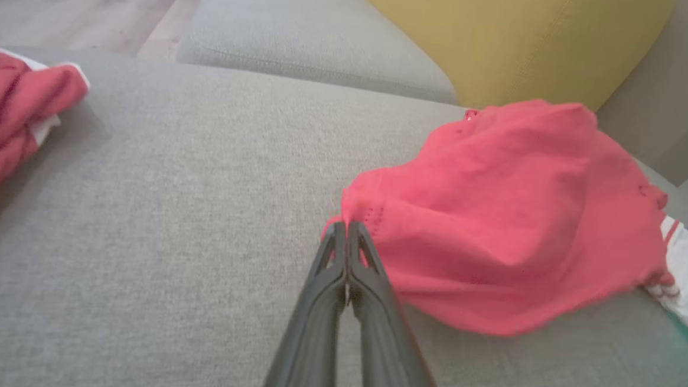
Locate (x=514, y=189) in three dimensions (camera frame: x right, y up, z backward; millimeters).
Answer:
(87, 2, -146)

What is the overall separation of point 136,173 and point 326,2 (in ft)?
2.441

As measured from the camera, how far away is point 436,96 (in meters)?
0.600

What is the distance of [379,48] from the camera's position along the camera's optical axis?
59.5 centimetres

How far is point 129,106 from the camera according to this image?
0.725ft

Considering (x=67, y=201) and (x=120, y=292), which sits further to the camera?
(x=67, y=201)

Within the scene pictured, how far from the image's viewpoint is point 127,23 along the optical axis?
127.6 cm

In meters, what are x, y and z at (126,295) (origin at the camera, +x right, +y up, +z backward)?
(-0.097, -0.045, -0.123)

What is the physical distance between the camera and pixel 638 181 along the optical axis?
0.255 metres

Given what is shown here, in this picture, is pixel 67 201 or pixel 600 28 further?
pixel 600 28

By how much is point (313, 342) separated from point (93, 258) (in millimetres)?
132

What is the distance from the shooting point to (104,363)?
0.345 ft

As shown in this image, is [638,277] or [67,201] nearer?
[67,201]

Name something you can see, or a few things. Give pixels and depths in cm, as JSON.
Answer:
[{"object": "yellow cushion", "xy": [517, 34], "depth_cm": 56.1}]

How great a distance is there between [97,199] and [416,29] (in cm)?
94.4

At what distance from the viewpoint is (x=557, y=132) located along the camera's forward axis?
0.143 metres

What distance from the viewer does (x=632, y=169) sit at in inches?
10.35

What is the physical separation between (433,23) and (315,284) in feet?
3.002
